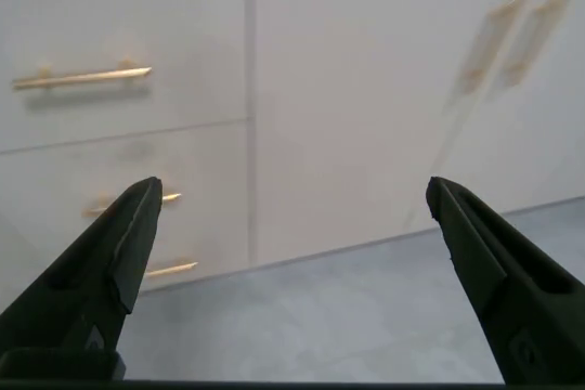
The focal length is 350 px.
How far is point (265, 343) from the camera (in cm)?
89.9
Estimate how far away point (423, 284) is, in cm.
102.5
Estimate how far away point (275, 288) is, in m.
1.001
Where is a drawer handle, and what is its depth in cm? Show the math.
Pixel: (128, 72)
Opposite edges: (13, 80), (151, 69)
Size in the image = √((151 − 13)² + (80 − 69)²) = 138 px
Physical size ≈ 17.3 cm
Distance = focal length × physical size / size in the image = 350 × 17.3 / 138 = 43.9 cm
